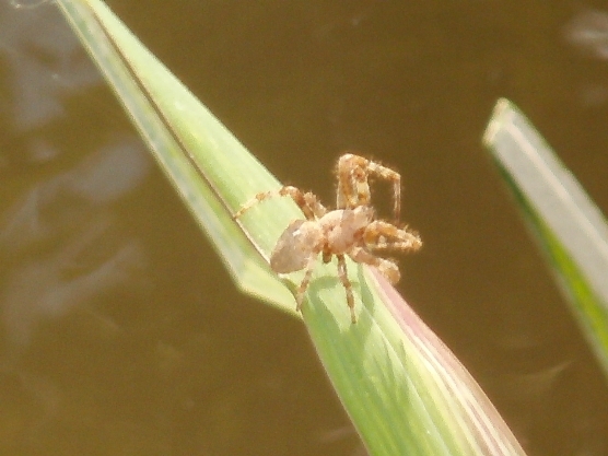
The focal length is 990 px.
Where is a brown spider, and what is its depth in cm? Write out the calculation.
Pixel: (341, 228)
Edge pixels: (271, 254), (400, 201)
Span in pixels = √((400 − 271)² + (254 − 201)²) = 139 px
Physical span ≈ 1.1 cm
Distance = focal length × physical span ÷ span in pixels = 990 × 1.1 ÷ 139 = 7.8 cm
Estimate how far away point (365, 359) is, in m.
0.060
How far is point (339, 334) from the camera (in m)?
0.062
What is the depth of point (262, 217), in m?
0.069
